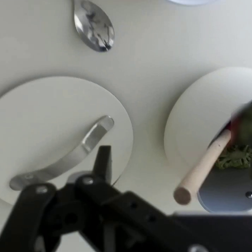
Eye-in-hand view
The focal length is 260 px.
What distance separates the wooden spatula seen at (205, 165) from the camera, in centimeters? 21.1 centimeters
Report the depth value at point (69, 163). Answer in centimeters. 33.2 centimeters
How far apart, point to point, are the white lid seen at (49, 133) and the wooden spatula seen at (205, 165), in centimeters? 20.9 centimeters
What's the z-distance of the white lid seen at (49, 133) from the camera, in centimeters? 33.7 centimeters
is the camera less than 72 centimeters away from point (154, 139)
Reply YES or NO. YES
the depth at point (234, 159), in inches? 17.4 inches
